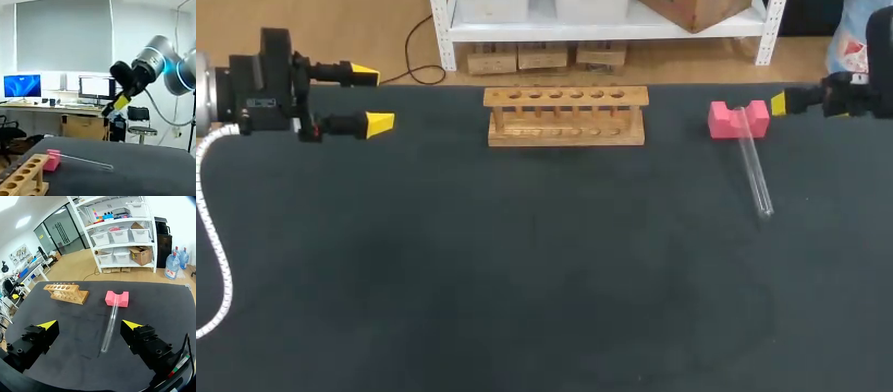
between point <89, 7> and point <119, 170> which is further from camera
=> point <89, 7>
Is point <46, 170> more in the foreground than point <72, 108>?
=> yep
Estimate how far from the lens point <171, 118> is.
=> 2.95 meters
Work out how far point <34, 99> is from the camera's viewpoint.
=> 3.08 meters
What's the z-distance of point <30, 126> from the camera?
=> 2.96 meters
